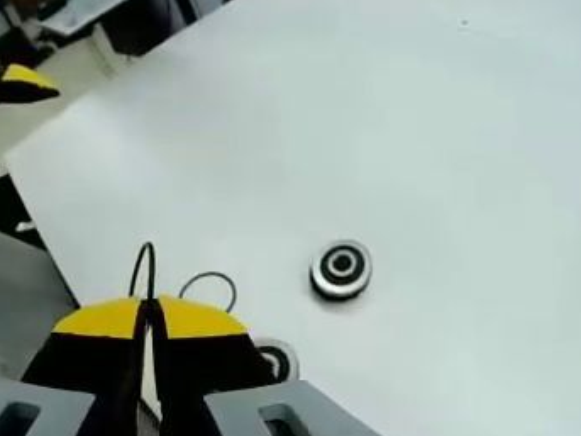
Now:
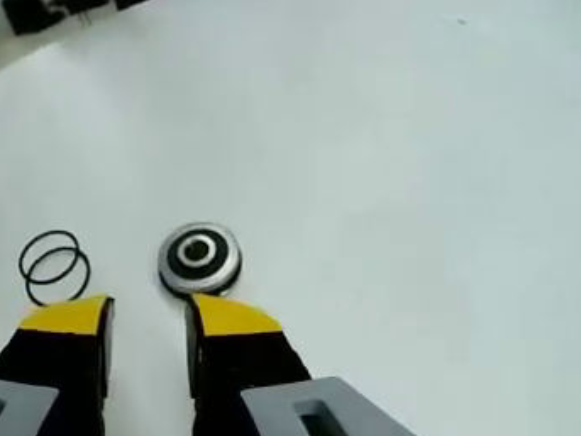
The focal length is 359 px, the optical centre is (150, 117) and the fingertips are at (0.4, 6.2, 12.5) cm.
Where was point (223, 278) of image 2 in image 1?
[360, 285]
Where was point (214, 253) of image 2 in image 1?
[355, 265]
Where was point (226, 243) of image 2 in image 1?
[362, 257]
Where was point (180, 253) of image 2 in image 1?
[329, 265]
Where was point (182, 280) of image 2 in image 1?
[333, 287]
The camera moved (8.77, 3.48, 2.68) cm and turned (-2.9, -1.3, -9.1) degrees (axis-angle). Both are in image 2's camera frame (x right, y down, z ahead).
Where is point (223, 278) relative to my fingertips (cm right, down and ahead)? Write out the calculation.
In image 1: (360, 285)
Lens distortion: too large to triangulate
Estimated depth: about 15.4 cm
Right of the camera: about 3.5 cm
Down from the camera: about 7.6 cm
Offset = (right, down, depth) - fingertips = (3.5, 7.6, 15.4) - (0.4, 6.2, 12.5) = (3.1, 1.4, 2.9) cm
Is that point where the fingertips would close? no
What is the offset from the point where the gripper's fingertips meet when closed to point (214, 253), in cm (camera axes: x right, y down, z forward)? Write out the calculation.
In image 1: (355, 265)
Lens distortion: too large to triangulate
Estimated depth: about 16.3 cm
Right of the camera: about 3.1 cm
Down from the camera: about 6.6 cm
Offset = (right, down, depth) - fingertips = (3.1, 6.6, 16.3) - (0.4, 6.2, 12.5) = (2.7, 0.4, 3.8) cm
Is that point where the fingertips would close? no
